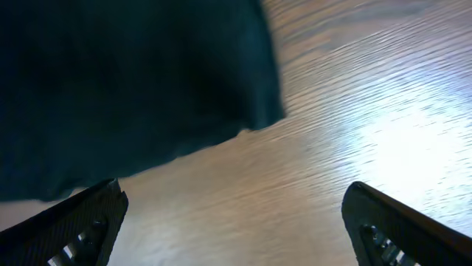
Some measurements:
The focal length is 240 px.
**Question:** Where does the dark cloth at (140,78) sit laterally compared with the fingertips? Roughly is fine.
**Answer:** 6 cm to the left

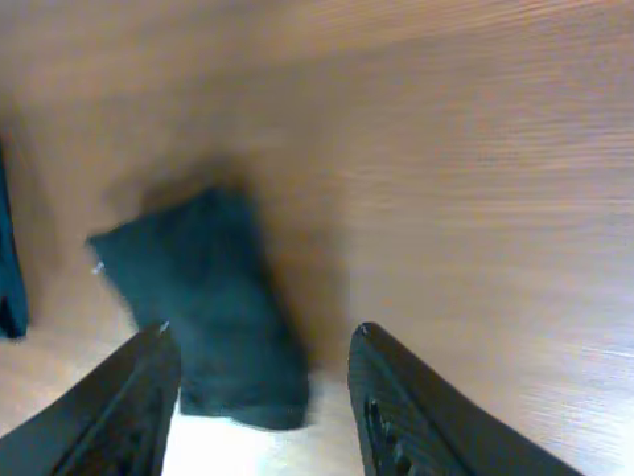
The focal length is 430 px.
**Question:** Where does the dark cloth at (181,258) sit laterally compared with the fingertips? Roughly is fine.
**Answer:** 6 cm to the left

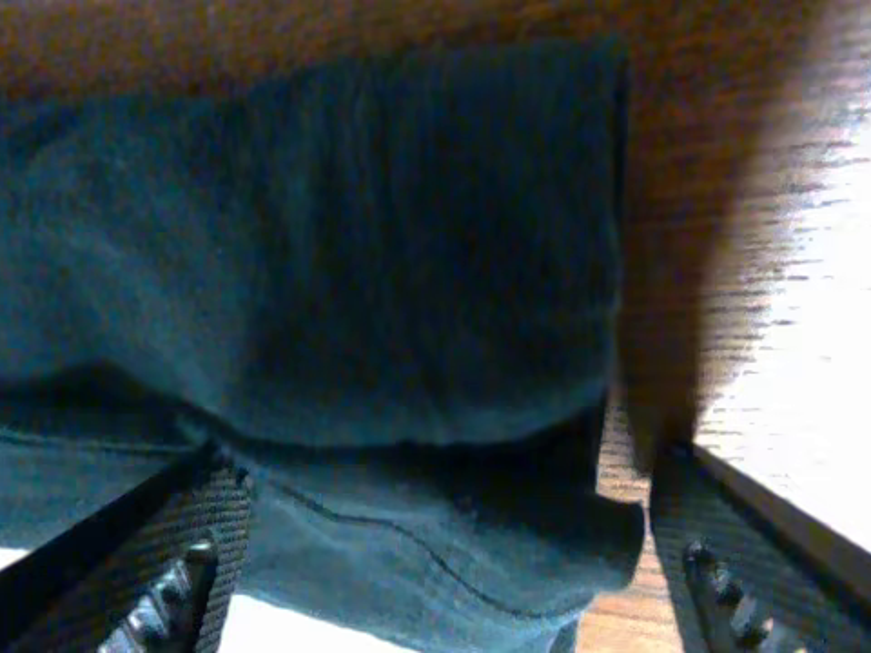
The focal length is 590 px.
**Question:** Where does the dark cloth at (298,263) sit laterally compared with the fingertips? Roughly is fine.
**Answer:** 2 cm to the left

